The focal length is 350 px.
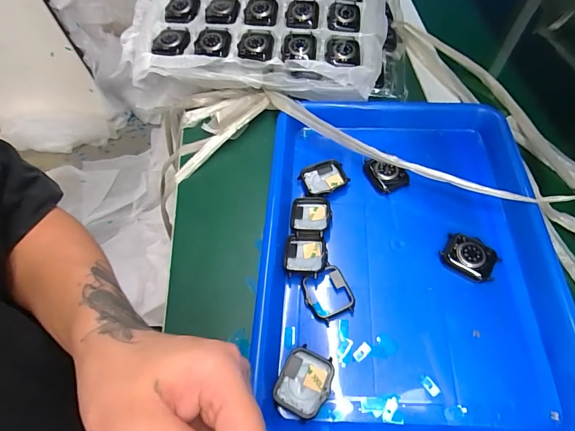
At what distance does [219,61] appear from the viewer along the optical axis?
384 mm

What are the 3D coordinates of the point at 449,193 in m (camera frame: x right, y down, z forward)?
(0.167, -0.022, 0.347)

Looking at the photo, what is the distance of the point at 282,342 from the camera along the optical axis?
292 mm

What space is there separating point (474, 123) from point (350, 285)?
0.773 ft

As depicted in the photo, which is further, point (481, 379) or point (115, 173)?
point (115, 173)

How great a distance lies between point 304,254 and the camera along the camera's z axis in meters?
0.325

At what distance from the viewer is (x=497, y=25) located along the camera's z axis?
0.824 meters

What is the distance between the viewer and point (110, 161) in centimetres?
136.0

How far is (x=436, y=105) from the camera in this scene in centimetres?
38.1

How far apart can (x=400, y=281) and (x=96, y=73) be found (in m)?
1.349

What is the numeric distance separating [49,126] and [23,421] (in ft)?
4.359

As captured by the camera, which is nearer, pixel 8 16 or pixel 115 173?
pixel 8 16

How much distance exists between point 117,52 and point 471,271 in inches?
53.65

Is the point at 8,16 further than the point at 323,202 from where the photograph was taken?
Yes

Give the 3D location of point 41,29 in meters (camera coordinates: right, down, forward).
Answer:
(-0.738, -0.561, 1.110)

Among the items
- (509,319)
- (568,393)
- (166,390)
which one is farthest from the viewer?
(509,319)

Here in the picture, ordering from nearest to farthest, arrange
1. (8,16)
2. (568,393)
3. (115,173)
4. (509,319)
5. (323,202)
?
1. (568,393)
2. (509,319)
3. (323,202)
4. (8,16)
5. (115,173)

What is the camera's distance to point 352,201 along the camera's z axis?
1.162 ft

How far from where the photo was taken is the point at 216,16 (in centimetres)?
42.1

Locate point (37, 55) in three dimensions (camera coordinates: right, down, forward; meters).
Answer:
(-0.767, -0.494, 1.139)

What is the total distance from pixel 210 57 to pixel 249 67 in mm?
42

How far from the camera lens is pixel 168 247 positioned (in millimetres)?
1035

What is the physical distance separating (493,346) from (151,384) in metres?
0.258
